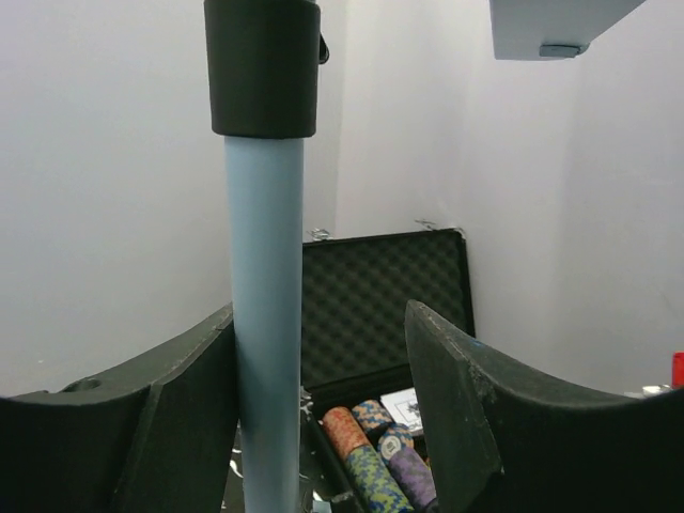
Q: What's the depth to the pole @ (264, 322)? (in mm) Digits only.
A: 112
Q: Depth estimate for the case @ (374, 300), please. (in mm) Digits only.
A: 616
Q: Find the depth of point (255, 385). (in mm) Digits only.
A: 121
Q: Tell me the distance from the viewpoint to point (288, 420). (in mm) Digits only.
A: 130
Q: With point (278, 450) as zero, what's the depth of point (196, 43)? (in mm) Digits only.
A: 402
